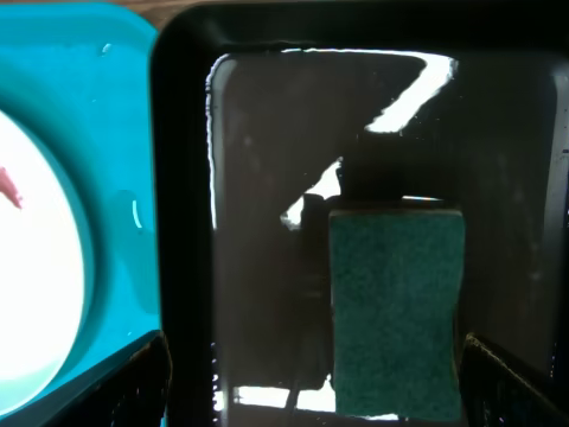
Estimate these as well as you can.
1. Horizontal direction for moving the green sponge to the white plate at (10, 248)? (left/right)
Left
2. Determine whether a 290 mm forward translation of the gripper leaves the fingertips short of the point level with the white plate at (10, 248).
No
